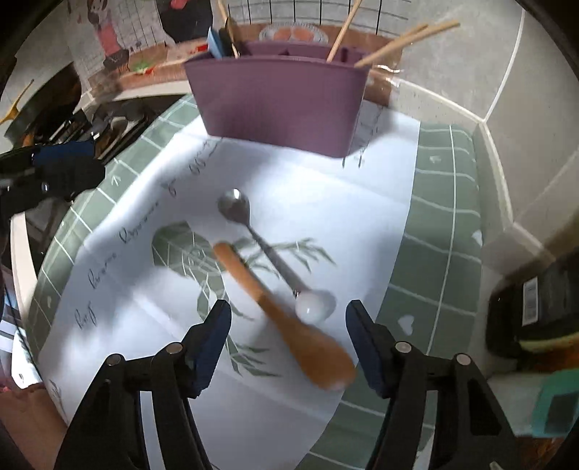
The spot at pixel column 225, row 288 is at a depth of 16.3 centimetres.
How much farther the spot at pixel column 142, row 130 is than the spot at pixel column 347, row 99 from the camera: 12.5 centimetres.
The actual distance between the spot at pixel column 347, row 99 and the spot at pixel column 225, row 288 is close to 18.1 centimetres.
The direct distance between the spot at pixel column 136, row 229 and the spot at pixel column 142, row 212 works out to 2.1 centimetres.
The camera is separated from the spot at pixel column 136, row 229 by 19.2 centimetres.
Looking through the camera, the spot at pixel column 183, row 368 is about 6.6 centimetres away.
Relative to the camera, the spot at pixel column 142, row 212 sits at a depth of 20.1 centimetres.
From the lens, the spot at pixel column 256, row 303 is about 15.8 centimetres away.
